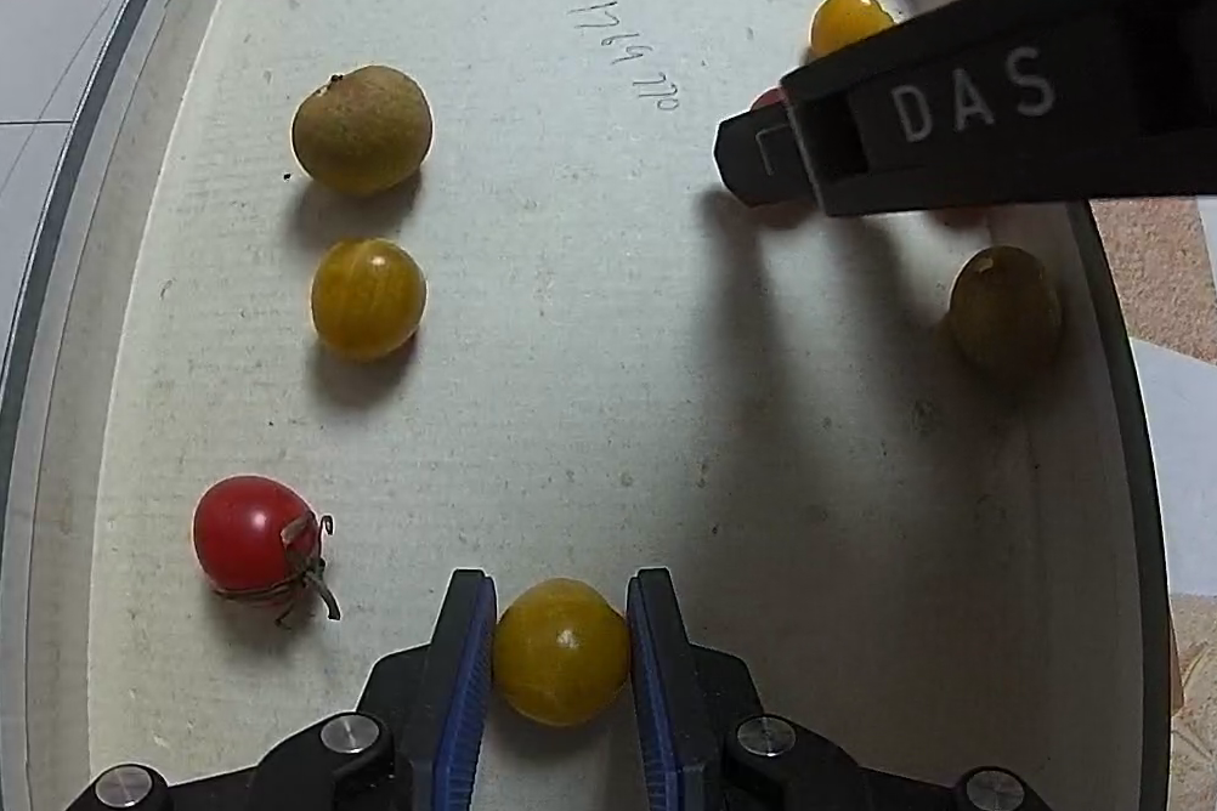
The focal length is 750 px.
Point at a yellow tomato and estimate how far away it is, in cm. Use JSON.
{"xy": [371, 290], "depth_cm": 12.7}
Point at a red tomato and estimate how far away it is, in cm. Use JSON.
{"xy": [255, 532], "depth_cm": 11.3}
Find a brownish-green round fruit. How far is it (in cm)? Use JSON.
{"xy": [363, 131], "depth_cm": 13.2}
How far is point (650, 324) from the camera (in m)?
0.146
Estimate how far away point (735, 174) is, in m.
0.147
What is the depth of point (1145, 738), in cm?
9.8
